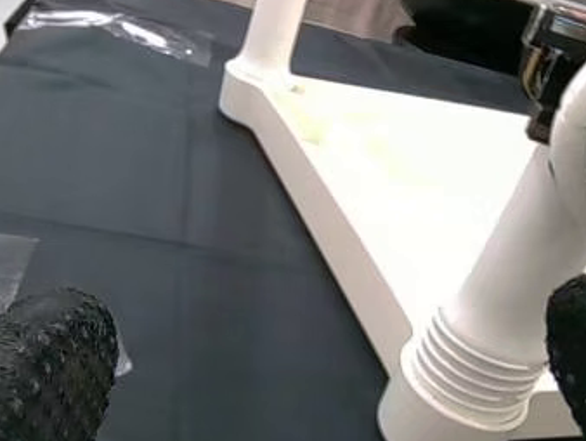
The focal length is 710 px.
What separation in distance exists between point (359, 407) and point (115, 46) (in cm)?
39.3

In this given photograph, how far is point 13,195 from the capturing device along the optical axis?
335 millimetres

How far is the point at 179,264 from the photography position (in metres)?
0.33

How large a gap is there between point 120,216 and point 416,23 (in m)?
0.86

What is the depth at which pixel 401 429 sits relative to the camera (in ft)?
0.84

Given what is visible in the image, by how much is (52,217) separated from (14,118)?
0.349 feet

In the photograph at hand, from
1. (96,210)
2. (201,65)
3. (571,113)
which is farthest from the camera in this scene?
(201,65)

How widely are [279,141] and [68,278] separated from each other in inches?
7.35

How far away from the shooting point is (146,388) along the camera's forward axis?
9.90 inches

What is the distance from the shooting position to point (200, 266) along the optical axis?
0.33 m

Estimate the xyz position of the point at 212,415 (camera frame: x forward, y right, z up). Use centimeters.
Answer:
(24.9, -2.9, -7.0)

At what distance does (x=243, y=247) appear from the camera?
35.5 centimetres

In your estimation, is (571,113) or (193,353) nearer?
(571,113)

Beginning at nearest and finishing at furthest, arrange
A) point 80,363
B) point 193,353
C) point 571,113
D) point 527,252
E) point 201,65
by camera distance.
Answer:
point 80,363
point 571,113
point 527,252
point 193,353
point 201,65

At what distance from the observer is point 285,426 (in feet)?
0.84

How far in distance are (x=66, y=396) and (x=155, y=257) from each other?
248 mm

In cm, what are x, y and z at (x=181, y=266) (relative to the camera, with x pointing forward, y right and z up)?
(32.6, -5.2, -2.1)

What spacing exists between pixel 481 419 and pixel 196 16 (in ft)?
1.84

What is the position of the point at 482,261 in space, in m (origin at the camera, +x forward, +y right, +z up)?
(0.238, 0.064, -0.014)

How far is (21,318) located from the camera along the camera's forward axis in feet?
0.27

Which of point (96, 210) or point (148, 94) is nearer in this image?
point (96, 210)

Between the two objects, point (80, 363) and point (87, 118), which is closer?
point (80, 363)

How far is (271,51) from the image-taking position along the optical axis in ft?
1.56
